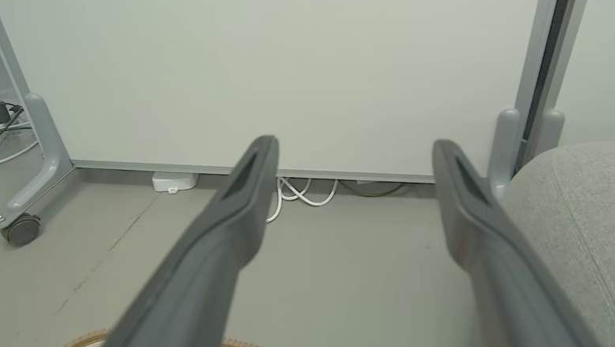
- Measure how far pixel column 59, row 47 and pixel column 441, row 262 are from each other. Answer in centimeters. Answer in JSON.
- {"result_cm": 83.7}
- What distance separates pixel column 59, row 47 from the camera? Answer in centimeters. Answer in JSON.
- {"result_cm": 77.2}
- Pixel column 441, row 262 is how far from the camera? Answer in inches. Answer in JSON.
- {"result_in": 28.4}
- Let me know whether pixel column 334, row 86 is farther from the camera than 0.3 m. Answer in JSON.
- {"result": true}
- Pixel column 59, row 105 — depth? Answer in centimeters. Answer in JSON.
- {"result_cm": 85.9}
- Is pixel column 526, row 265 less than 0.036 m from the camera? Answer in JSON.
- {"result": false}
